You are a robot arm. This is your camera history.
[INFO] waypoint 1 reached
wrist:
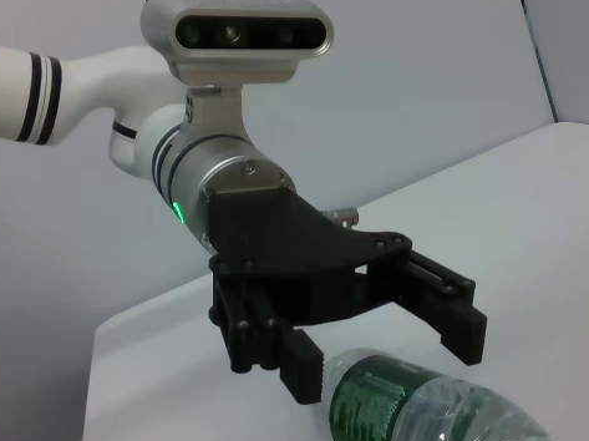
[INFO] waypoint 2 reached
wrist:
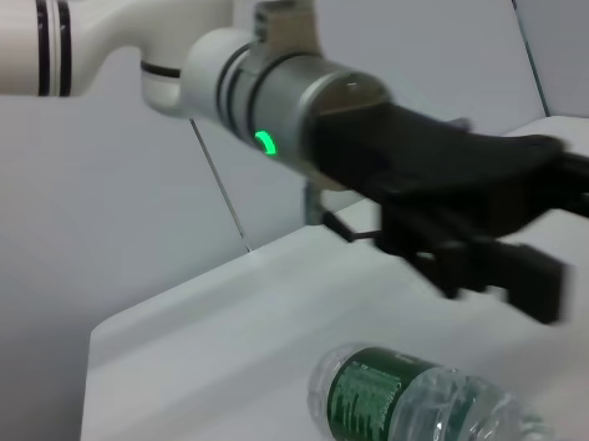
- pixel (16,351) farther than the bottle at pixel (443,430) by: 0.51 metres
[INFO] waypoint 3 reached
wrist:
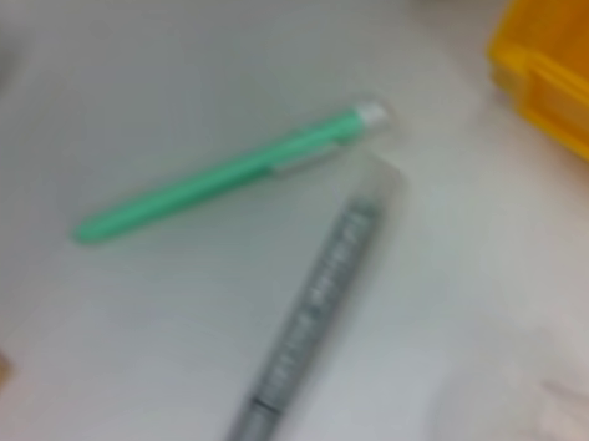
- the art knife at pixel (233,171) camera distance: 0.29 metres
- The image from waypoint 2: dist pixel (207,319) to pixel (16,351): 0.25 metres
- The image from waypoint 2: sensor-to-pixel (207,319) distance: 0.73 metres
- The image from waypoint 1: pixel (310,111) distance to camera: 0.86 metres
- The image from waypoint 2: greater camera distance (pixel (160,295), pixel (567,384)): pixel (160,295)
